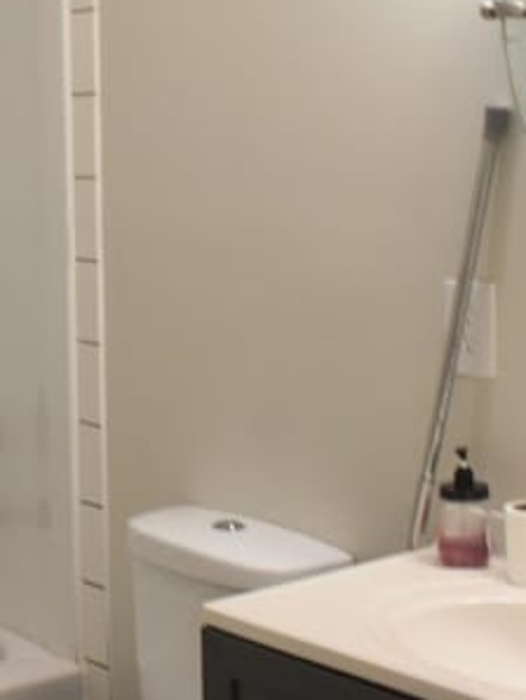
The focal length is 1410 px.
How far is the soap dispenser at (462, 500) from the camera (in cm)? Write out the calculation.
Edges: (462, 447), (462, 568)
Actual span ≈ 15.4 cm
Span in pixels = 568 - 447 = 121 px
Distance = focal length × actual span / span in pixels = 1410 × 15.4 / 121 = 179.5 cm
